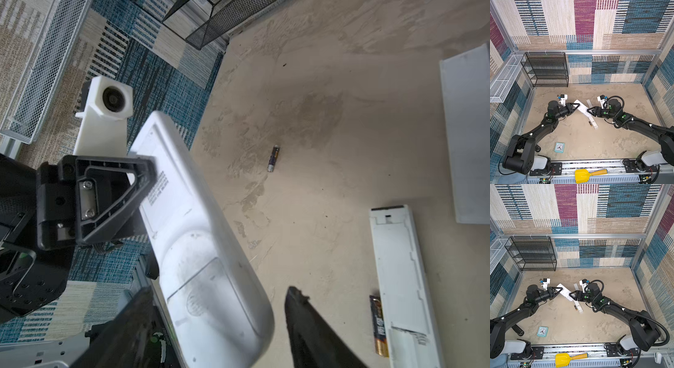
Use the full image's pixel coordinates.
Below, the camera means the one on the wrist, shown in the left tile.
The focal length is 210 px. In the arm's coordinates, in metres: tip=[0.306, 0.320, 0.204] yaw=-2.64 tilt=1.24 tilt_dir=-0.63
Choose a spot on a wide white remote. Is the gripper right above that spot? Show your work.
Wide white remote: at (197, 239)
Where the gripper would land: (220, 300)
Offset right in the image ≈ -0.005 m
Offset up in the image ≈ 0.027 m
Image right, in the arm's axes = (cos(yaw), sin(yaw)) = (cos(-2.64), sin(-2.64)) = (-0.877, -0.481)
Image up, in the arm's axes = (-sin(yaw), cos(yaw)) = (0.481, -0.877)
Move = offset right × image right + offset up × image up = -0.005 × (-0.877, -0.481) + 0.027 × (0.481, -0.877) = (0.017, -0.021) m
New position = tip + move = (0.306, 0.320) + (0.017, -0.021) = (0.323, 0.299) m
Distance to move = √(0.017² + (-0.021)²) = 0.027 m
Lined up (within 0.02 m)? 0.027 ≥ 0.02, so no
